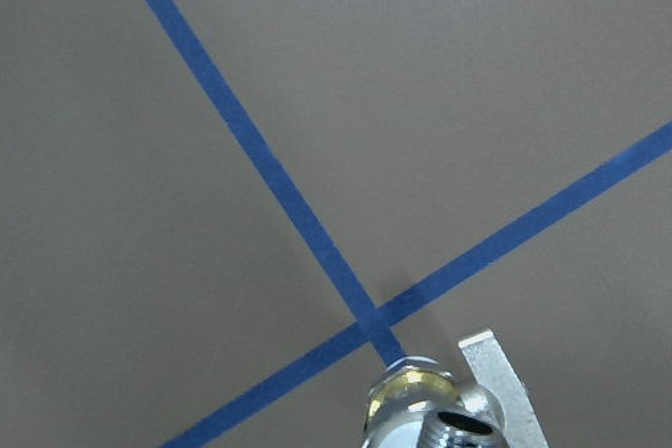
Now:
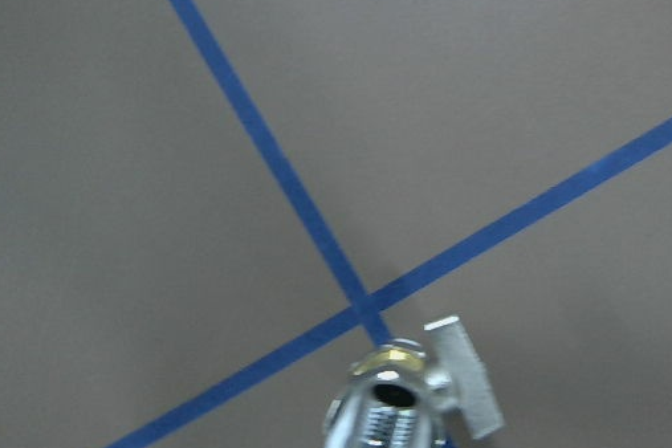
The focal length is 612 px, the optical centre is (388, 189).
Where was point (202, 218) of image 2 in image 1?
[183, 229]
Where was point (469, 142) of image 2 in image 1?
[484, 134]
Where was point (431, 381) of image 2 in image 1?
[469, 405]
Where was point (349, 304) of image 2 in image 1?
[355, 319]
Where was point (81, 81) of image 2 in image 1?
[34, 77]
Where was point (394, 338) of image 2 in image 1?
[408, 356]
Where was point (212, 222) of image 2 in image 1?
[195, 233]
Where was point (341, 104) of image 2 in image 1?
[339, 96]
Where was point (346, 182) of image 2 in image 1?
[348, 183]
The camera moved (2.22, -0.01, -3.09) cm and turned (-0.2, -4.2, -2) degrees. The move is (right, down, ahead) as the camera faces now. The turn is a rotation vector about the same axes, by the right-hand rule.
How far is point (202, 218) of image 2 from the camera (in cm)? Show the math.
Match in image 1: (183, 229)
Lens distortion: small
Without the rotation = (183, 229) rotated by (0.2, 4.2, 2) degrees = (231, 220)
Disparity in x = 231 − 202 = 29 px
Pixels from centre = 231 − 388 = -157 px
Depth = (focal length × move right − pixels from centre × move ahead) / disparity = (612 × 2.22 − (-157) × (-3.09)) / 29 = (1358.64 − 485.13) / 29 = 873.51 / 29 = 30.1 cm
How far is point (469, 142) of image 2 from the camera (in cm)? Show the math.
Match in image 1: (484, 134)
Lens distortion: small
Without the rotation = (484, 134) rotated by (0.2, 4.2, 2) degrees = (533, 135)
Disparity in x = 533 − 469 = 64 px
Pixels from centre = 533 − 388 = 145 px
Depth = (focal length × move right − pixels from centre × move ahead) / disparity = (612 × 2.22 − 145 × (-3.09)) / 64 = (1358.64 − (-448.05)) / 64 = 1806.69 / 64 = 28.2 cm
